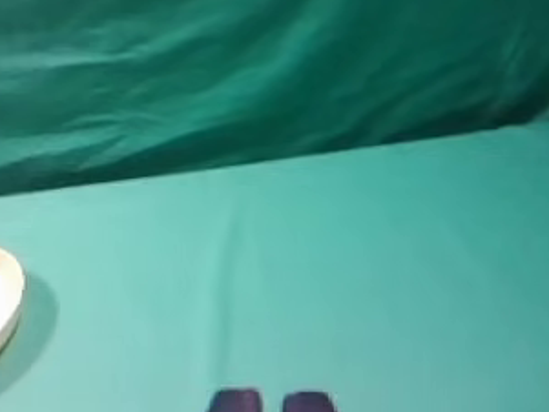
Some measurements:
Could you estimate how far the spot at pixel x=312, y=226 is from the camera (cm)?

62.5 centimetres

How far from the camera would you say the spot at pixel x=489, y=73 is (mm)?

712 millimetres

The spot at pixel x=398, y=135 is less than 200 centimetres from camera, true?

Yep

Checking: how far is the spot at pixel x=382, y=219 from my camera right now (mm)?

615 millimetres

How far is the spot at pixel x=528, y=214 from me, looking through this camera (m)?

0.587 metres

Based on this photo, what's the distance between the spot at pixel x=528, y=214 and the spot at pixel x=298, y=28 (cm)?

23.5 centimetres

